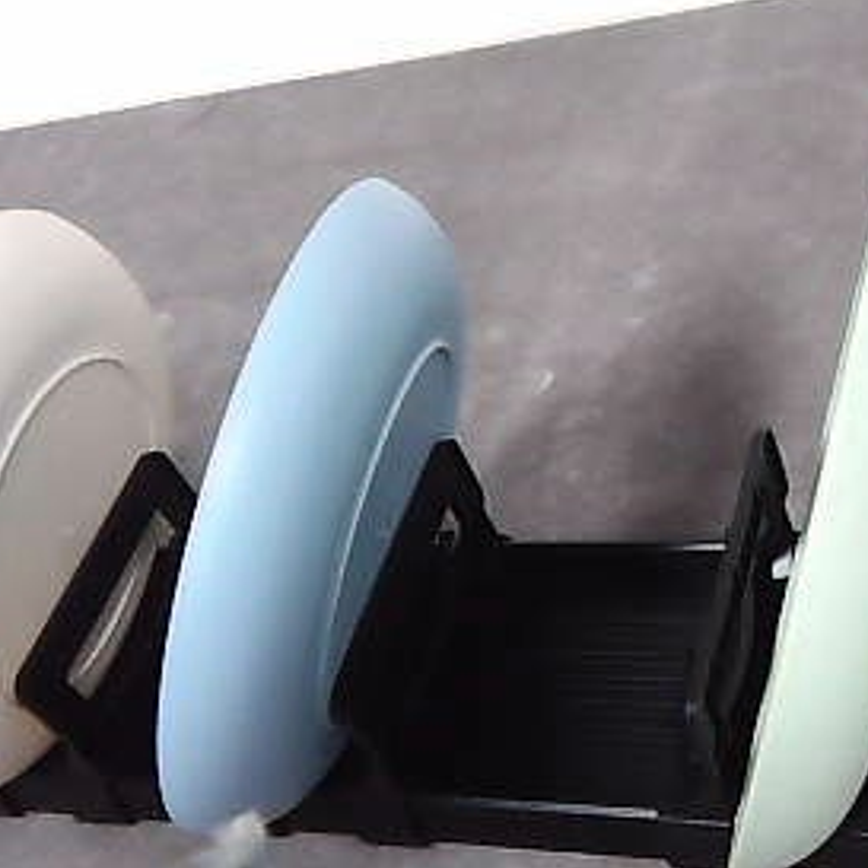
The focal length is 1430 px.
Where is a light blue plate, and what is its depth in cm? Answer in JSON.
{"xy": [341, 405], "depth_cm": 35.3}
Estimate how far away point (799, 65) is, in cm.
68.0
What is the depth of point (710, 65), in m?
0.705
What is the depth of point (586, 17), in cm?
76.7
